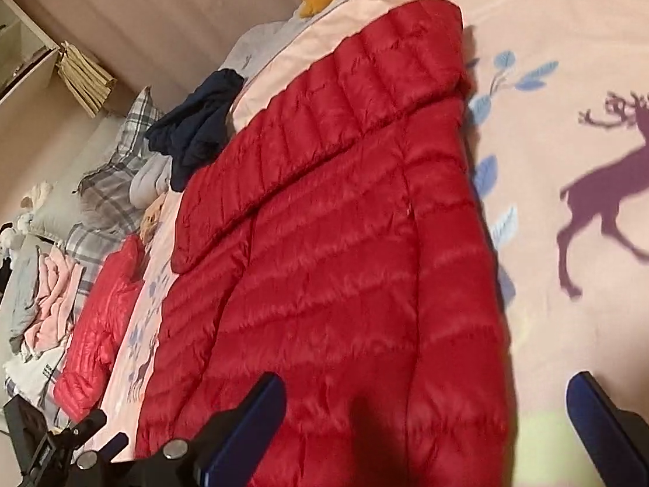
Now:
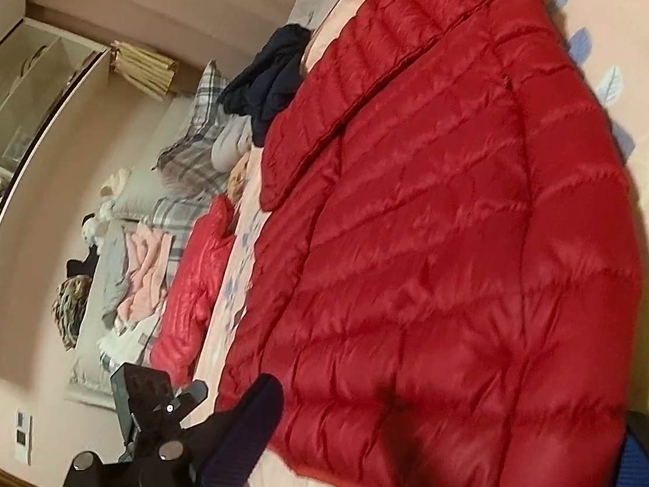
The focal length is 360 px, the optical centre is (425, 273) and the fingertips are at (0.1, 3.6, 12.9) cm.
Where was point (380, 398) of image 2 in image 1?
out of view
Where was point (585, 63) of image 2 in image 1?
[487, 197]
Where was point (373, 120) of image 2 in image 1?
[285, 212]
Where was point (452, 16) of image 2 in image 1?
[373, 120]
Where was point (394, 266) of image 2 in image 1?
[294, 377]
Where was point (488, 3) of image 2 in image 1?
[409, 113]
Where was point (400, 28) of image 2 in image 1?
[323, 119]
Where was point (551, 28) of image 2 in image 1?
[461, 155]
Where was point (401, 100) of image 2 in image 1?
[313, 199]
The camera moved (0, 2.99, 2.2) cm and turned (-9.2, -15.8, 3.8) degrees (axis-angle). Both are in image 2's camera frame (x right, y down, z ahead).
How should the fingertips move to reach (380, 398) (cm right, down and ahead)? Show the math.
In image 1: out of view, so can't triangulate
Depth ≈ 13.5 cm
Right of the camera ≈ -1.8 cm
Down from the camera ≈ 5.0 cm
From the fingertips = (right, down, depth) - fingertips = (-1.8, 5.0, 13.5) - (0.1, 3.6, 12.9) = (-1.9, 1.4, 0.6) cm
If I closed now, would that point be between the fingertips? maybe
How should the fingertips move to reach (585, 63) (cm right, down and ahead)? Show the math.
In image 1: (487, 197)
Lens distortion: too large to triangulate
Depth ≈ 14.3 cm
Right of the camera ≈ 7.9 cm
Down from the camera ≈ -10.4 cm
From the fingertips = (right, down, depth) - fingertips = (7.9, -10.4, 14.3) - (0.1, 3.6, 12.9) = (7.8, -14.0, 1.4) cm
If I closed now, would that point be between the fingertips? no
